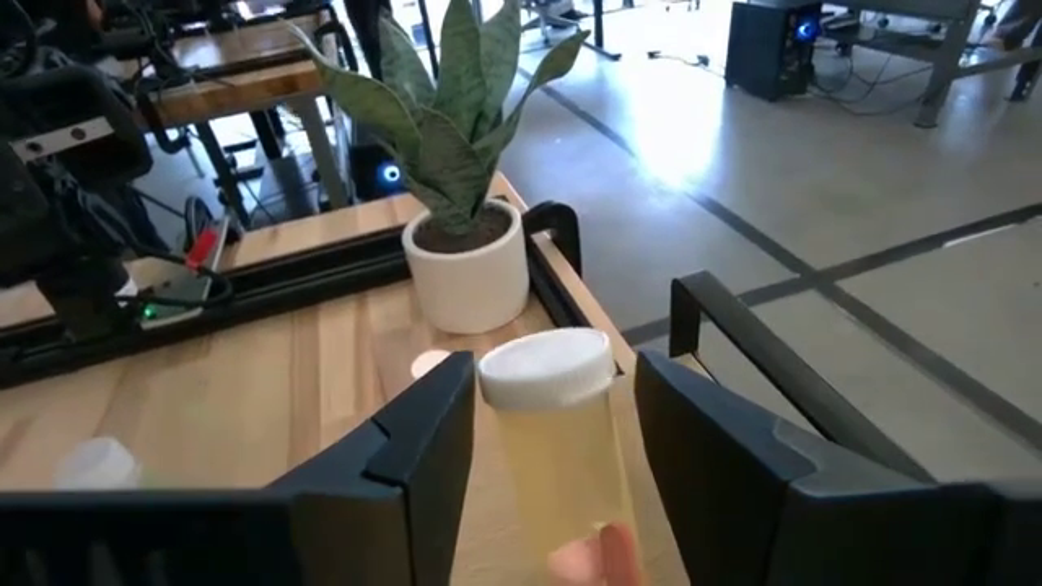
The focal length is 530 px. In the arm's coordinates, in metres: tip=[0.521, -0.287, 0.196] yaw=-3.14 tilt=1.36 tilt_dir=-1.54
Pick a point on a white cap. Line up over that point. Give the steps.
White cap: pixel (546, 370)
Going straight down, the gripper lands at: (563, 379)
Offset right in the image ≈ -0.004 m
Offset up in the image ≈ -0.003 m
Image right, in the arm's axes = (cos(yaw), sin(yaw)) = (cos(-3.14), sin(-3.14)) = (-1.000, -0.002)
Image up, in the arm's axes = (-sin(yaw), cos(yaw)) = (0.002, -1.000)
Move = offset right × image right + offset up × image up = -0.004 × (-1.000, -0.002) + (-0.003) × (0.002, -1.000) = (0.004, 0.003) m
Target = tip + move = (0.521, -0.287) + (0.004, 0.003) = (0.525, -0.284) m
Distance to move = √(0.004² + 0.003²) = 0.005 m
Lined up to begin with (within 0.02 m)? 0.005 < 0.02, so yes
